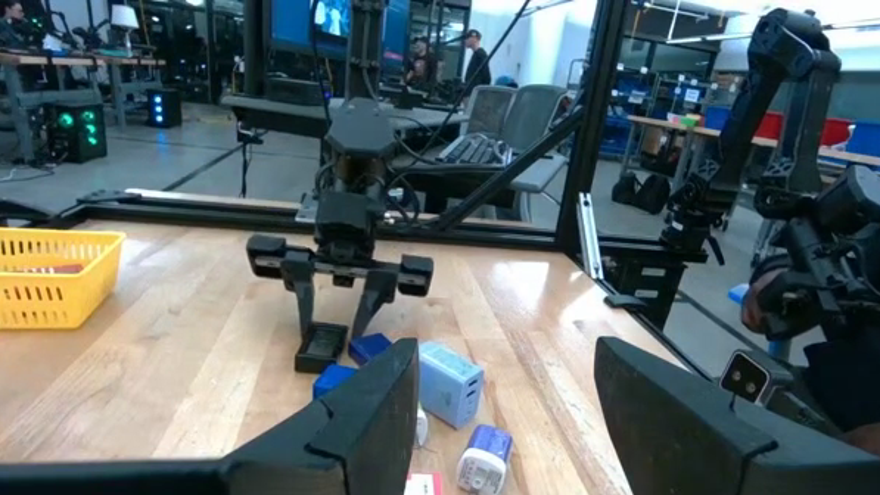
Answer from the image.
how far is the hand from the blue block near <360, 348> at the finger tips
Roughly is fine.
33 centimeters.

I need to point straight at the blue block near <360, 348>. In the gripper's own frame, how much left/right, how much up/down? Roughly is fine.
Left by 10 centimeters, then down by 15 centimeters.

